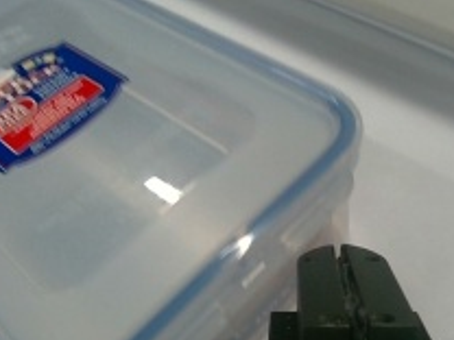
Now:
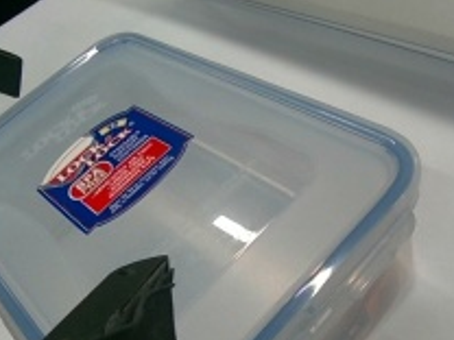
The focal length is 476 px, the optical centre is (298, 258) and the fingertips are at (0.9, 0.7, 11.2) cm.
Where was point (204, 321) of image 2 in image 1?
[128, 272]
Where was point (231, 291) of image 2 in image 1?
[157, 243]
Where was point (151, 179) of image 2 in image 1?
[80, 121]
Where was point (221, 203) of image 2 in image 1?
[150, 155]
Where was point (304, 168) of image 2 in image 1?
[242, 124]
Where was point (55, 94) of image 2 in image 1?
out of view
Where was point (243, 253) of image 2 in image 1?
[171, 207]
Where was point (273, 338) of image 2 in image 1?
[203, 290]
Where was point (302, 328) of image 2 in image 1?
[233, 280]
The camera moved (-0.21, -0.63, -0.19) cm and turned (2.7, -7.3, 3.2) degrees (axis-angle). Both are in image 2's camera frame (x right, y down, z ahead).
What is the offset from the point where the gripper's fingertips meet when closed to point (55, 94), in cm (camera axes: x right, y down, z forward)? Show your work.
Same point in image 1: out of view, so can't triangulate
Depth: about 21.5 cm
Right of the camera: about -11.1 cm
Down from the camera: about -7.5 cm
Offset = (right, down, depth) - fingertips = (-11.1, -7.5, 21.5) - (0.9, 0.7, 11.2) = (-12.0, -8.2, 10.3) cm
Between the fingers? no
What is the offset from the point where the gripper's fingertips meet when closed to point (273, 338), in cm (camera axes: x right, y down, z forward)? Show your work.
Same point in image 1: (203, 290)
Lens distortion: small
Corrected for the turn = (203, 290) rotated by (-2.7, 7.3, -3.2) degrees = (267, 315)
Disparity in y = 315 - 338 = -23 px
Pixels from centre = 315 - 258 = 57 px
Depth = (focal length * move down - pixels from centre * move ahead) / disparity = (476 * (-0.63) - 57 * (-0.19)) / (-23) = (-299.88 - (-10.83)) / (-23) = -289.05 / (-23) = 12.6 cm
Right of the camera = (x - centre x) * depth / focal length = (273 - 298) * 12.6 / 476 = -0.7 cm
Down from the camera = (y - centre y) * depth / focal length = (338 - 258) * 12.6 / 476 = 2.1 cm
Offset = (right, down, depth) - fingertips = (-0.7, 2.1, 12.6) - (0.9, 0.7, 11.2) = (-1.6, 1.4, 1.4) cm
Between the fingers? no
